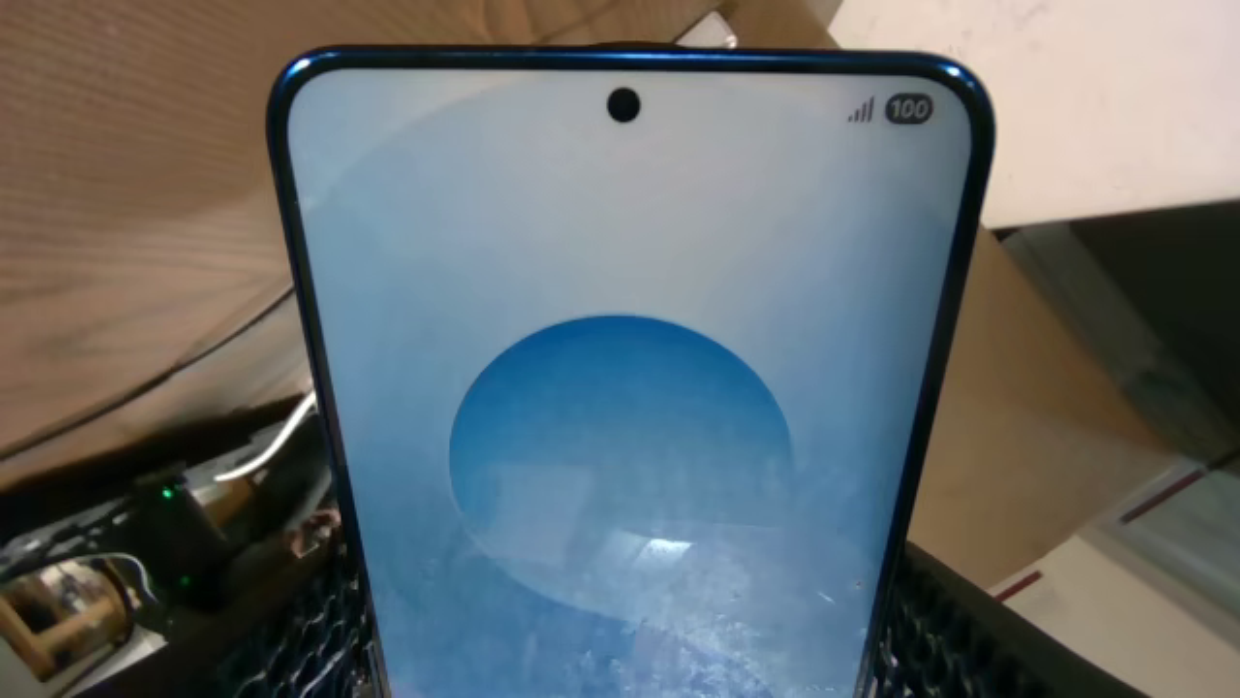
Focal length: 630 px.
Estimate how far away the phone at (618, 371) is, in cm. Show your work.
Actual size ≈ 7.6 cm
Edges: (314, 373), (941, 370)
Size in the image = √((941 - 314)² + (373 - 370)²) = 627 px
Depth = focal length × actual size / size in the image = 630 × 7.6 / 627 = 7.6 cm
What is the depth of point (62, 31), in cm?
15.8
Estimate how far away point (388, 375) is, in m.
0.077
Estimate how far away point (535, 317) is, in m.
0.074
